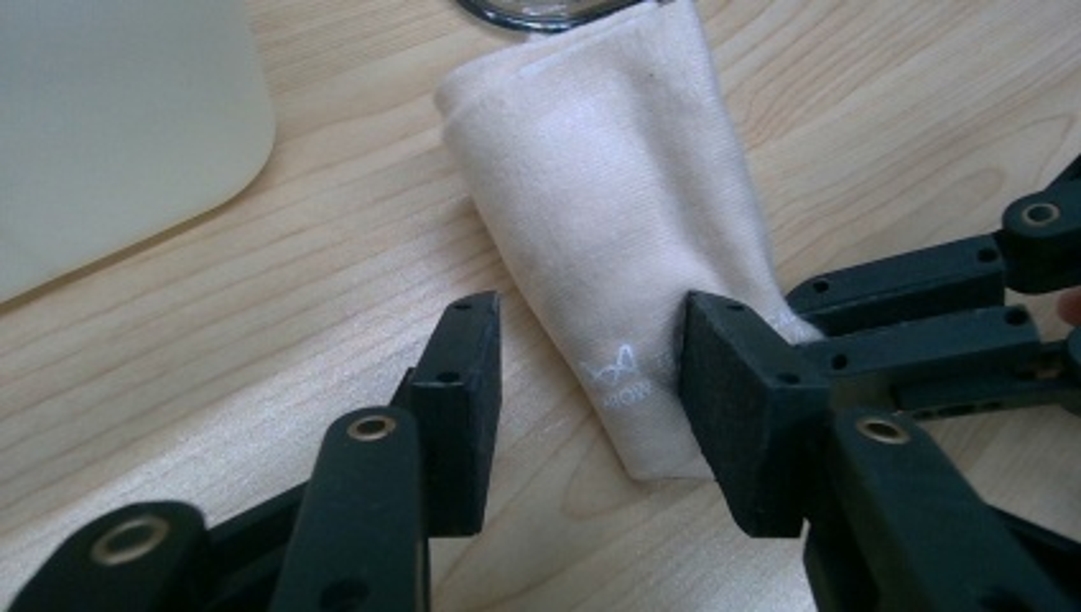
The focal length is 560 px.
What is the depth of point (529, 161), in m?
0.09
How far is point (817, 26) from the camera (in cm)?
19.4
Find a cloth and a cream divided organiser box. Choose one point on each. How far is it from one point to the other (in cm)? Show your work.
Cloth: at (590, 138), depth ≈ 9.2 cm
Cream divided organiser box: at (136, 113), depth ≈ 9.6 cm
Offset across the image ≈ 8.0 cm
Depth offset = 9.6 - 9.2 = 0.4 cm
Total distance = √(offset across the image² + depth offset²) = √(8.0² + 0.4²) = 8.0 cm
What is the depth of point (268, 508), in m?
0.07
